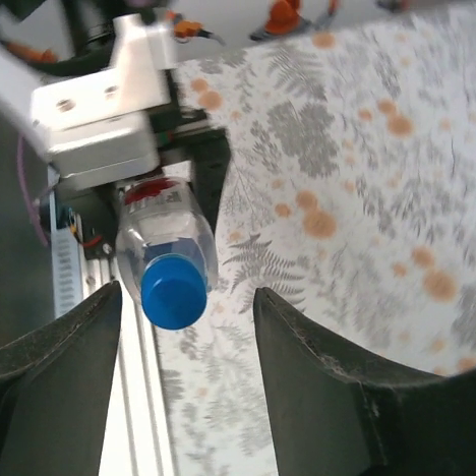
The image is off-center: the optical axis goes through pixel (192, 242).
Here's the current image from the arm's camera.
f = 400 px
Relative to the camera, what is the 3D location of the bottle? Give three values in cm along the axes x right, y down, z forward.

-1.2, 0.7, 19.0

